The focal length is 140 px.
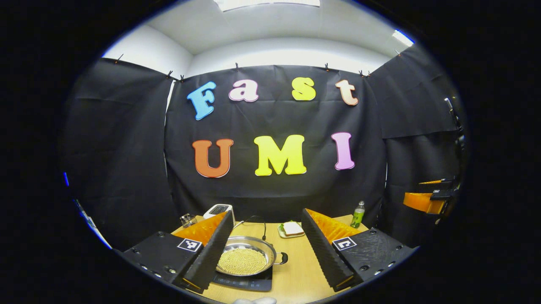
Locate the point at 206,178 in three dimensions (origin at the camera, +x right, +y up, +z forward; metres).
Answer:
(-0.438, -0.196, 0.866)

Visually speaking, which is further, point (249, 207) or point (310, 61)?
point (310, 61)

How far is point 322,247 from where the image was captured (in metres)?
0.070

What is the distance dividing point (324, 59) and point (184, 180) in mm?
1846

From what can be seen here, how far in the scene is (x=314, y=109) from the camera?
0.907 metres

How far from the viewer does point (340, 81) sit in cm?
89.8

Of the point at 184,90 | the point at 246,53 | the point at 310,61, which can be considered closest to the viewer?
the point at 184,90

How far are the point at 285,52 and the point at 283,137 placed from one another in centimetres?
115.4

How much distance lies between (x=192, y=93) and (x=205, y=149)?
564 mm

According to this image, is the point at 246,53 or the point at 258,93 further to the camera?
the point at 246,53

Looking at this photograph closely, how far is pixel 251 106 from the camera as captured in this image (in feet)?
2.943

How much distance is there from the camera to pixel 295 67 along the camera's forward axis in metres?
0.917

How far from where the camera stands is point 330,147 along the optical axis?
2.877 feet

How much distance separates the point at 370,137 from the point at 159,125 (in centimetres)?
162.6

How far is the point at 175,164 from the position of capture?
840mm

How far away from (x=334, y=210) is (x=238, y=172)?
2.539ft

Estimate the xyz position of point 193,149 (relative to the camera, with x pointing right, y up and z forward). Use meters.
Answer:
(-0.557, 0.039, 0.882)

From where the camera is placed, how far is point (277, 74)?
91.2 cm

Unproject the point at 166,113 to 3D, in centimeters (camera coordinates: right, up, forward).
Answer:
(-87.1, 39.2, 85.5)

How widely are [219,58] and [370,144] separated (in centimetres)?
209.6

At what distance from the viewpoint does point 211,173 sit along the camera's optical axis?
2.863 ft

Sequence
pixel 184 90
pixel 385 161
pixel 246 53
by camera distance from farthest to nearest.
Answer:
pixel 246 53 > pixel 184 90 > pixel 385 161

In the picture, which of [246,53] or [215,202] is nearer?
[215,202]
